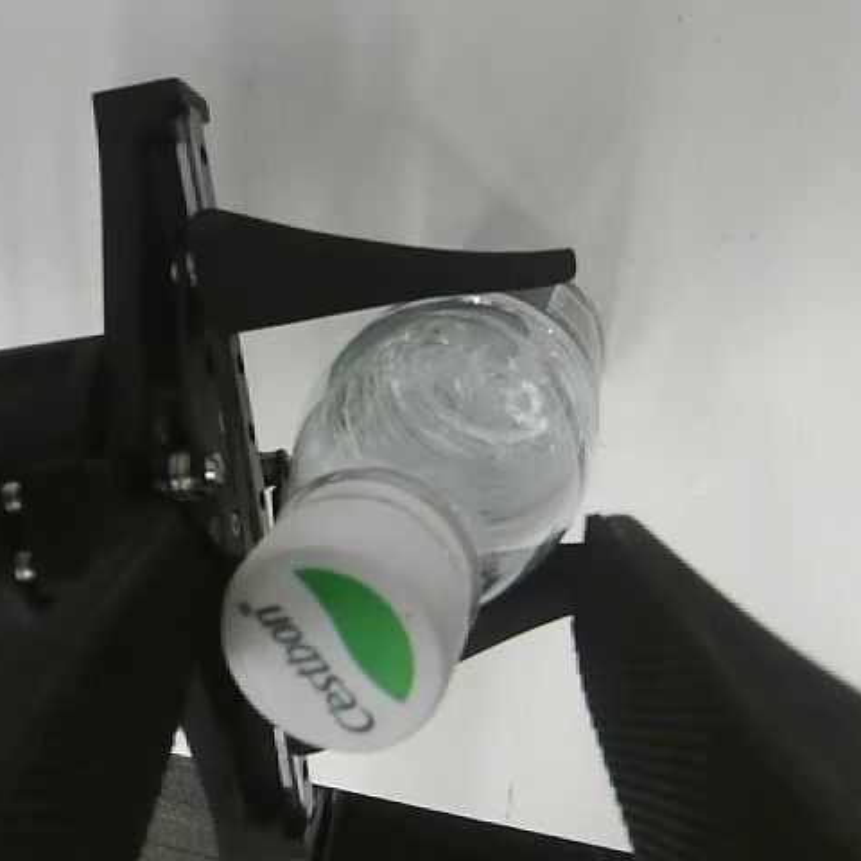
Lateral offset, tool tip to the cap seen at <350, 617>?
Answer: 0.5 cm left.
